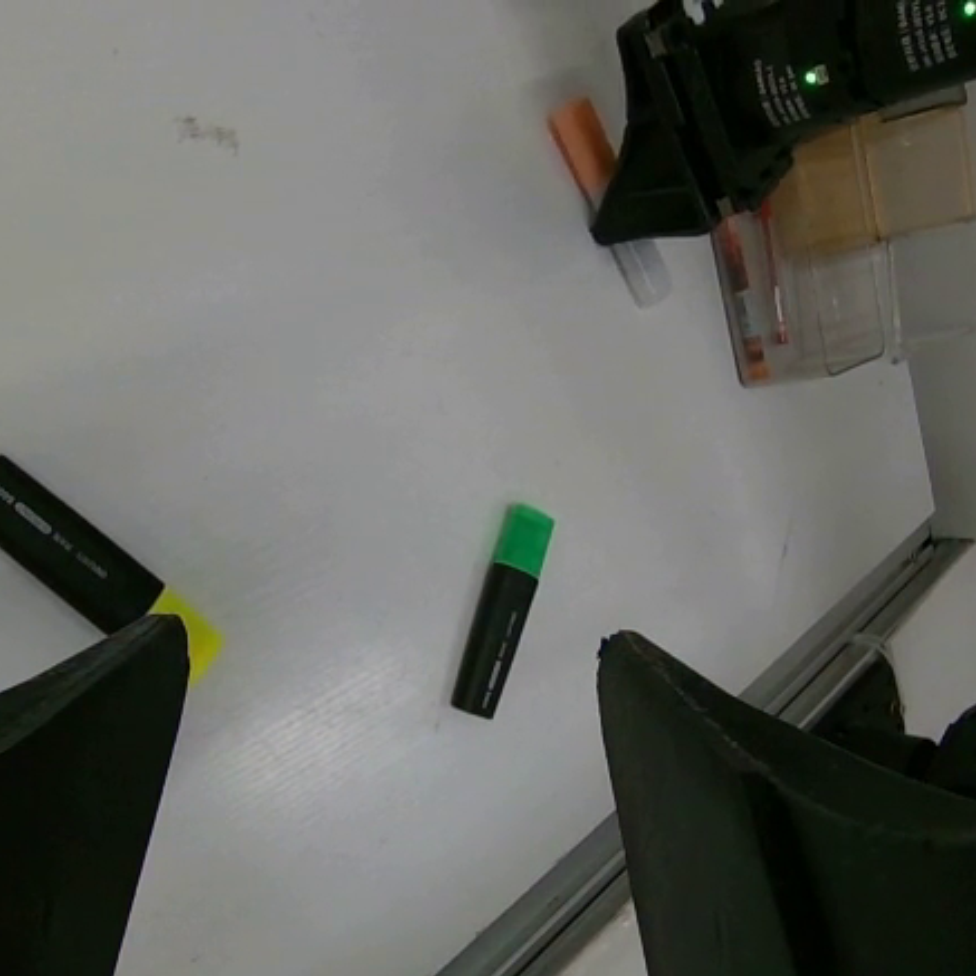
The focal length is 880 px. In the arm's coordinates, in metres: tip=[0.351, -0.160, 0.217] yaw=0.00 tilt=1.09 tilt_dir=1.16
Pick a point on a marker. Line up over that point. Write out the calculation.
Marker: at (519, 557)
Where the gripper would land: (60, 617)
Offset right in the picture ≈ 0.210 m
Offset up in the picture ≈ 0.029 m
Picture right, in the arm's axes = (cos(yaw), sin(yaw)) = (cos(0.00), sin(0.00)) = (1.000, 0.000)
Picture up, in the arm's axes = (-sin(yaw), cos(yaw)) = (0.000, 1.000)
Move = offset right × picture right + offset up × picture up = 0.210 × (1.000, 0.000) + 0.029 × (0.000, 1.000) = (0.210, 0.029) m
Target = tip + move = (0.351, -0.160) + (0.210, 0.029) = (0.561, -0.131) m
Distance to move = √(0.210² + 0.029²) = 0.212 m
Lined up before the move (within 0.02 m)? 0.212 ≥ 0.02, so no
